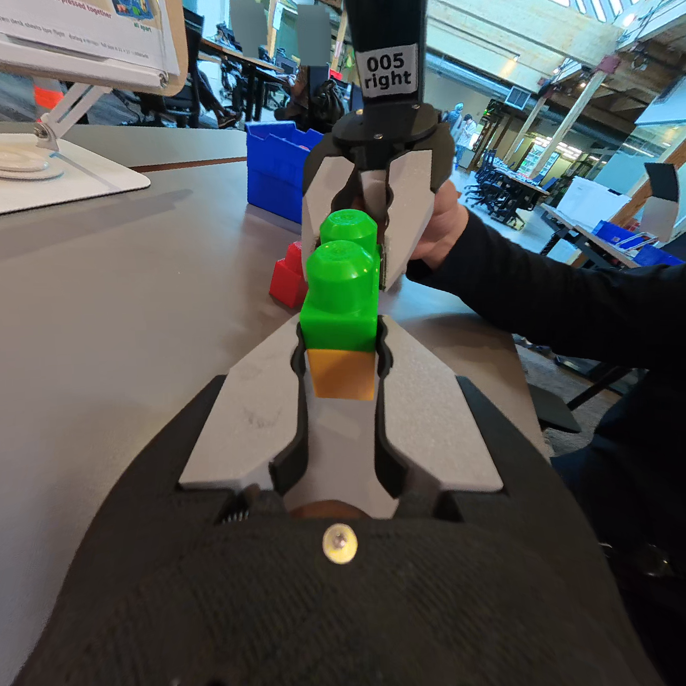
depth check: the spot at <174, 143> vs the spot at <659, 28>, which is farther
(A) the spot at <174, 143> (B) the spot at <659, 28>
B
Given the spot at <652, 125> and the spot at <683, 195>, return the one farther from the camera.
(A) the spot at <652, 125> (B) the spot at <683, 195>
A
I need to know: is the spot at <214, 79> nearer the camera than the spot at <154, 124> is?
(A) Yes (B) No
B
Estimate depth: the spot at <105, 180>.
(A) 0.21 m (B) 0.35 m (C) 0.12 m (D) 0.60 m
B
